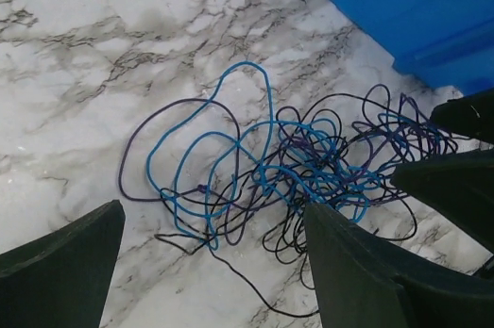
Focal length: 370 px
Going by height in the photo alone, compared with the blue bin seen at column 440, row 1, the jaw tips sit lower.
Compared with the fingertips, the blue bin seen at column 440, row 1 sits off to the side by 15.9 cm to the right.
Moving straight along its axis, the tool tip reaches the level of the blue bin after 18.3 cm.
